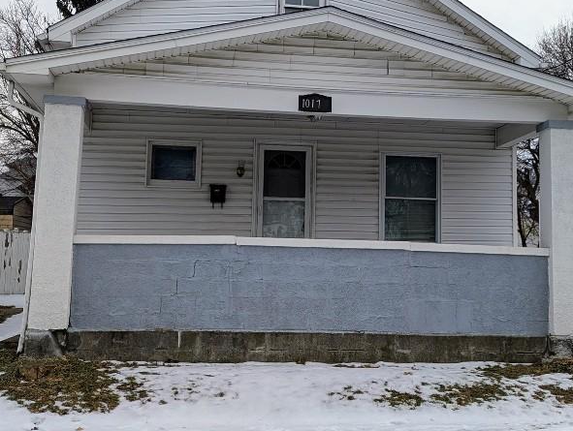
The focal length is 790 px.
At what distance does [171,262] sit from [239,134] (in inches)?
137

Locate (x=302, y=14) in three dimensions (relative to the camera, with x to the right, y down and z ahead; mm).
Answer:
(193, -2383, 9231)

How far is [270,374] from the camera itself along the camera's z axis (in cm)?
862

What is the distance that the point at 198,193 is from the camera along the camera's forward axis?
12110 mm

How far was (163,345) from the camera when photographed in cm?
914

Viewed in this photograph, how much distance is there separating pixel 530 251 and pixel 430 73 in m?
2.54

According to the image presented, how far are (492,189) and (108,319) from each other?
6.54m

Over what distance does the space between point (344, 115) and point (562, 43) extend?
30403mm

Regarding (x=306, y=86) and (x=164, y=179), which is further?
(x=164, y=179)

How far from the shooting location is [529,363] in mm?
9413

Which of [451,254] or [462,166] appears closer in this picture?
[451,254]

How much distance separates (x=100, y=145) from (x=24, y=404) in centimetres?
520

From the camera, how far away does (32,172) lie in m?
34.1

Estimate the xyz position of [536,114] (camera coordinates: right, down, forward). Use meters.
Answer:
(3.18, -1.28, 9.83)

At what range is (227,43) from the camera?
927 cm

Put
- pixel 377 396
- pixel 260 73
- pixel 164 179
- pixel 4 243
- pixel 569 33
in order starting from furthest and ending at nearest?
pixel 569 33 > pixel 4 243 > pixel 164 179 > pixel 260 73 > pixel 377 396

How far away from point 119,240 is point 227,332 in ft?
5.30

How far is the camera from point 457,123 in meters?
10.9

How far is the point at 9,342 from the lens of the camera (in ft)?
33.8

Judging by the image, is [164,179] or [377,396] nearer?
[377,396]

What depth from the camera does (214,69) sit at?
9481 millimetres

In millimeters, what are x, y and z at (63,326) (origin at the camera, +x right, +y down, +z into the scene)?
(-2467, 1228, 9074)

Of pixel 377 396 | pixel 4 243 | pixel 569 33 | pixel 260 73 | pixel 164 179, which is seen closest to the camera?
pixel 377 396
